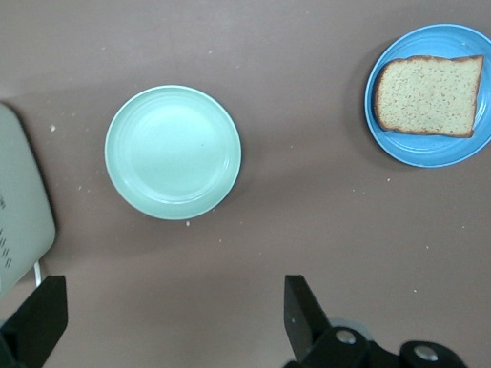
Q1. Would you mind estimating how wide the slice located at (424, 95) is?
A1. ~13.8 centimetres.

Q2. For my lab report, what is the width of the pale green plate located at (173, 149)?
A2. ~19.8 centimetres.

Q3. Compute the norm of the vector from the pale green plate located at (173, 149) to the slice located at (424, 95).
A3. ~36.3 centimetres.

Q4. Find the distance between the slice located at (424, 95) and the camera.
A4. ~51.0 centimetres.

